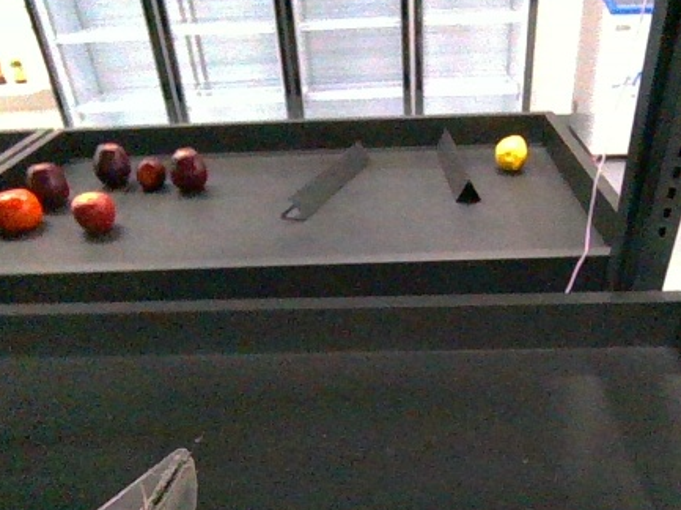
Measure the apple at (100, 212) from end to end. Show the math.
Real span ≈ 7.1 cm
Opposite edges: (73, 212), (115, 212)
Apparent span = 115 - 73 = 42 px
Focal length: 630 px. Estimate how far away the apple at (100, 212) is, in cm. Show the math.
Depth = focal length × real span / apparent span = 630 × 7.1 / 42 = 106.5 cm
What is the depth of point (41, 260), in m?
1.058
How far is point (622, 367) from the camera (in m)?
0.781
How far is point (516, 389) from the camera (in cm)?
75.1
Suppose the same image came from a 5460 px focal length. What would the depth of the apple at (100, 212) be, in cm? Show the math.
Depth = focal length × real span / apparent span = 5460 × 7.1 / 42 = 923.0 cm
